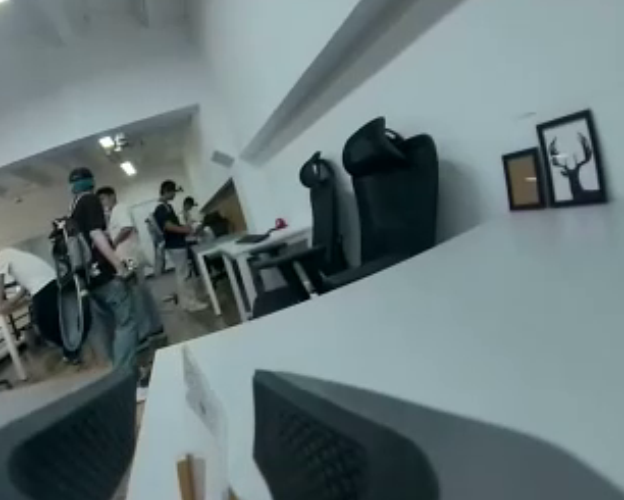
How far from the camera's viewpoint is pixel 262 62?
154.4 centimetres

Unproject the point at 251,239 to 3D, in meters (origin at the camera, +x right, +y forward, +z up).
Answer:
(-0.412, 2.134, 0.069)

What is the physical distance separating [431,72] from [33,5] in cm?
298.6

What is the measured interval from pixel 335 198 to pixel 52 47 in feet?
9.952

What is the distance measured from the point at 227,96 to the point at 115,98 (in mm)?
1088

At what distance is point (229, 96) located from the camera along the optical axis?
2244 mm

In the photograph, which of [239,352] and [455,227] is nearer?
[239,352]

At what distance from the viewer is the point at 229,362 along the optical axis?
44.9 centimetres

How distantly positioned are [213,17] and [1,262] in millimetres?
2842

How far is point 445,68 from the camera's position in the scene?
862 millimetres

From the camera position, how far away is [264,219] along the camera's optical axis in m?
2.790

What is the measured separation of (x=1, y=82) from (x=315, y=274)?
332.4cm

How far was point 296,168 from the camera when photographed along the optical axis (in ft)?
6.718

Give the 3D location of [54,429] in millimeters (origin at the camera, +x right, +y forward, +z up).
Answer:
(-59, 53, -48)

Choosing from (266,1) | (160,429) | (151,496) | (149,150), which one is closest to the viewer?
(151,496)

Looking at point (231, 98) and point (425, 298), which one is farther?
point (231, 98)

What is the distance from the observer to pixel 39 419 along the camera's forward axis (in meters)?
0.053

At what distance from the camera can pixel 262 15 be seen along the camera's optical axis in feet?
4.316

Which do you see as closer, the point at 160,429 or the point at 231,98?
the point at 160,429

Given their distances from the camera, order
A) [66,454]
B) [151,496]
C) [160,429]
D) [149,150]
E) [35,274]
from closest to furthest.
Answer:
[66,454] < [151,496] < [160,429] < [35,274] < [149,150]

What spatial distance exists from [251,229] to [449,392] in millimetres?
2718

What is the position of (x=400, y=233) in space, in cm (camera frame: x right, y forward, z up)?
(31.5, 113.6, 5.5)

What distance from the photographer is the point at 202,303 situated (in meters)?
3.448
